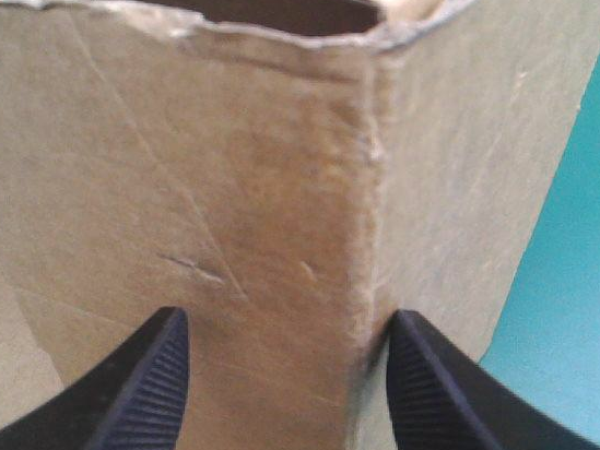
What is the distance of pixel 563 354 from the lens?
9.27 inches

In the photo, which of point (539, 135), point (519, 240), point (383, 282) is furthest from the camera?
point (519, 240)

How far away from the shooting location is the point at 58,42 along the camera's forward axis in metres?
0.09

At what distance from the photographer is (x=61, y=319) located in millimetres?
162

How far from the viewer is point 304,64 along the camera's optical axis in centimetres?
7.6

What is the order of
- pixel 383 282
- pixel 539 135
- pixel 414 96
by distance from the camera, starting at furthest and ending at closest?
pixel 539 135 → pixel 383 282 → pixel 414 96

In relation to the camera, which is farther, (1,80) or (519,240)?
(519,240)

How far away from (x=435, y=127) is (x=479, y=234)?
65 mm

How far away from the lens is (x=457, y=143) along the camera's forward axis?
106mm

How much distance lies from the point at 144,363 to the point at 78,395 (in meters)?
0.01

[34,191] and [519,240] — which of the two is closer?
[34,191]

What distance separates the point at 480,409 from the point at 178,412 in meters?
0.06

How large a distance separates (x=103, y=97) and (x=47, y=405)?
0.05 meters

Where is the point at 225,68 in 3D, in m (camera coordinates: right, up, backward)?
(-0.011, 0.024, -0.082)

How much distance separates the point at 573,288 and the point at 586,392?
4.5cm

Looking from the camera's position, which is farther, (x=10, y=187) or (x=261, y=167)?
(x=10, y=187)

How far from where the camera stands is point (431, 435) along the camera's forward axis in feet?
0.31

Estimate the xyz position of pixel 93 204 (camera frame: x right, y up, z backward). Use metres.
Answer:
(-0.046, 0.004, -0.118)

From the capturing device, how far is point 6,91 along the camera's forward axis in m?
0.11

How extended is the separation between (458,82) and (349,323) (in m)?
0.05

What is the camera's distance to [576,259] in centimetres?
25.5

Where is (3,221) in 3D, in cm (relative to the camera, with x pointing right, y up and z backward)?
(-7.8, 0.1, -14.0)

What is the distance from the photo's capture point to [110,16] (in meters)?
0.08
